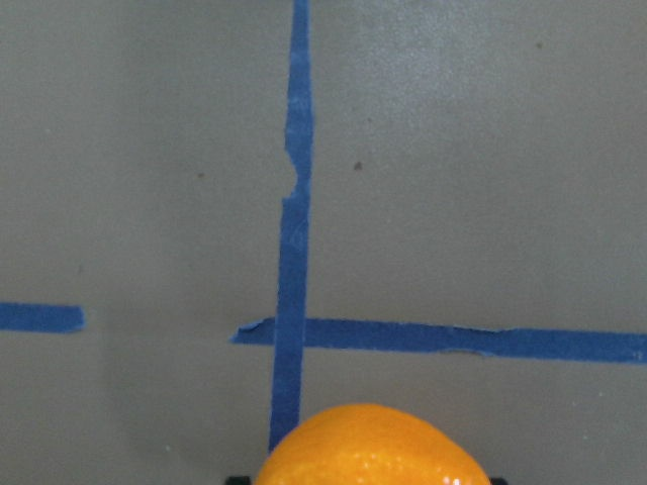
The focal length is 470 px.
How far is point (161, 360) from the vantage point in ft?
0.520

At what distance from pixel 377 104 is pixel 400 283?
0.202 feet

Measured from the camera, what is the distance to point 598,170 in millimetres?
154

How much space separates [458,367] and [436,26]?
0.115m

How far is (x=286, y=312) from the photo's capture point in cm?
15.7

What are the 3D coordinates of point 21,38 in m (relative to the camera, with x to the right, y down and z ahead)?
(-0.111, -0.074, 0.170)

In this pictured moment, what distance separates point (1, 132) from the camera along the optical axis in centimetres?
16.8

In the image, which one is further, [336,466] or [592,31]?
[592,31]

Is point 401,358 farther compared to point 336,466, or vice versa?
point 401,358

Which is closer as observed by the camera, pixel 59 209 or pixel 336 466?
pixel 336 466

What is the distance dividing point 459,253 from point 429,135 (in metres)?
0.041

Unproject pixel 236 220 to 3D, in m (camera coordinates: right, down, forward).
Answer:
(-0.030, -0.007, 0.160)

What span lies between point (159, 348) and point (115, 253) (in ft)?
0.119

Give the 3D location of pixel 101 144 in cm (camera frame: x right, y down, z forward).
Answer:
(-7.9, -3.4, 16.5)

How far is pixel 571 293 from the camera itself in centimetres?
15.2

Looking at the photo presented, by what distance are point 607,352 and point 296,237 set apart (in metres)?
0.107

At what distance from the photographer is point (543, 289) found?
0.153 meters

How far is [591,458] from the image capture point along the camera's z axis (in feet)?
0.486

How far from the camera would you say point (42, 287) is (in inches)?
6.41

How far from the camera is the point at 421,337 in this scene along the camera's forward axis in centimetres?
15.4

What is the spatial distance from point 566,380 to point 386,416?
6.2 cm
